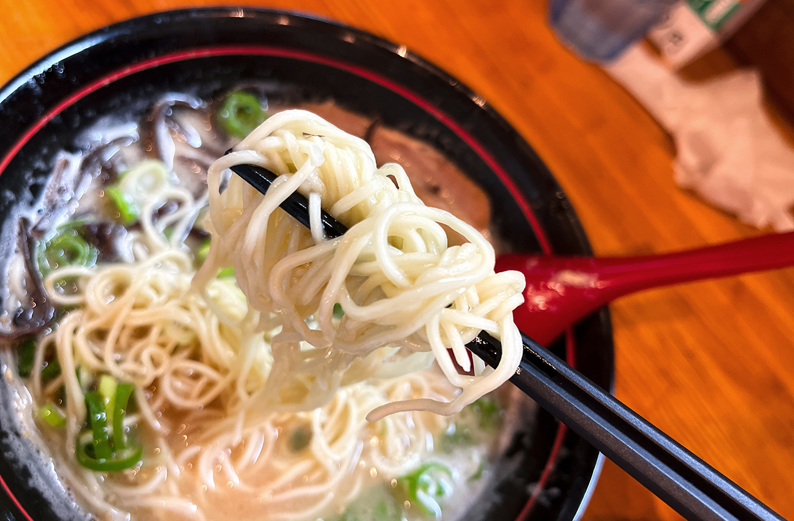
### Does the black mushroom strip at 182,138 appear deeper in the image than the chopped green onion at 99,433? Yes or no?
Yes.

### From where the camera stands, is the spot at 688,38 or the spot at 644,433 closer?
The spot at 644,433.

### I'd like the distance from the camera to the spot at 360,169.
5.6in.

